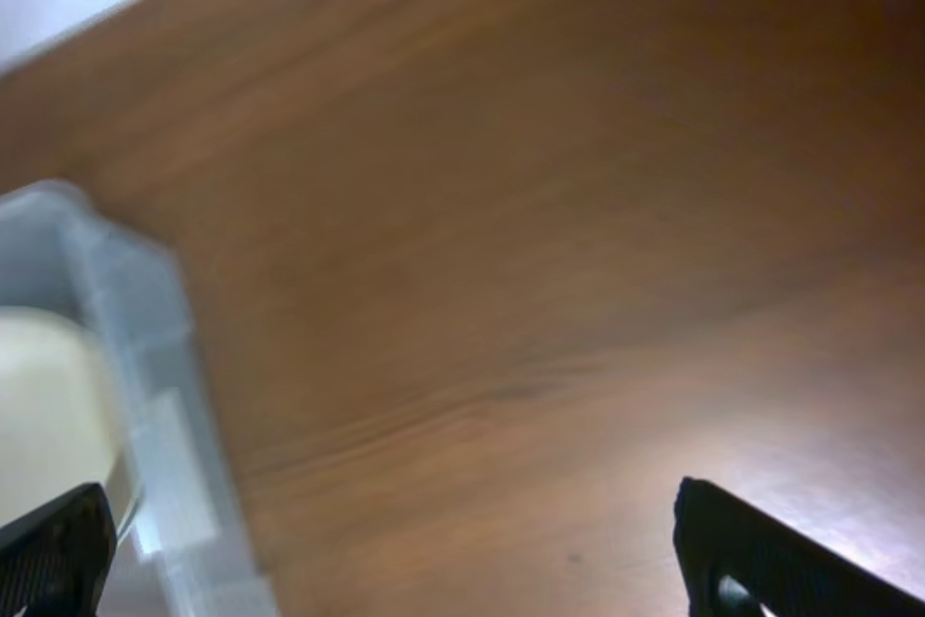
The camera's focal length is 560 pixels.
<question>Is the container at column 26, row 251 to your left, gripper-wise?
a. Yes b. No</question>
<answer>a. Yes</answer>
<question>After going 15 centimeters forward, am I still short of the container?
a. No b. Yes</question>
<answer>b. Yes</answer>
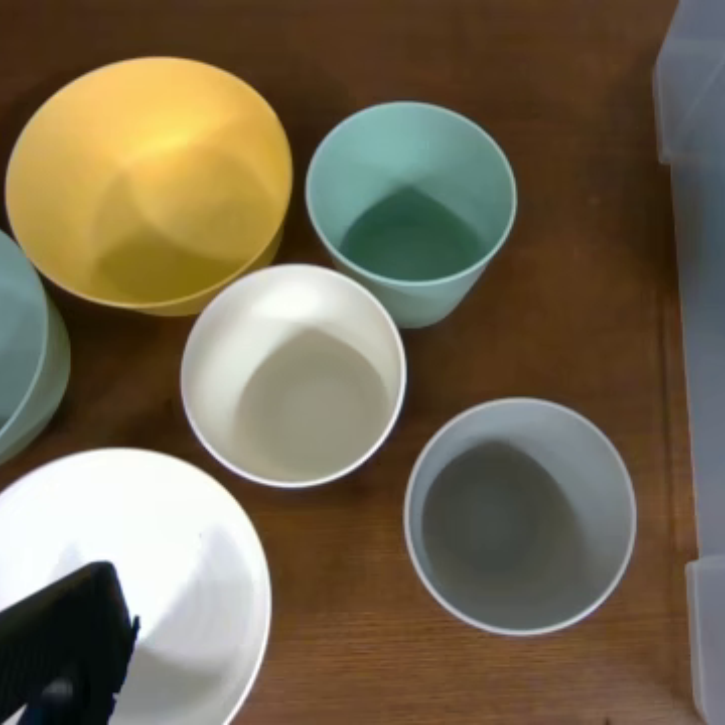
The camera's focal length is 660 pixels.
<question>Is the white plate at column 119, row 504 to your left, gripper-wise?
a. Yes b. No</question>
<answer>a. Yes</answer>
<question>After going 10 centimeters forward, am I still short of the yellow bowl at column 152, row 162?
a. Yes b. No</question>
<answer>a. Yes</answer>
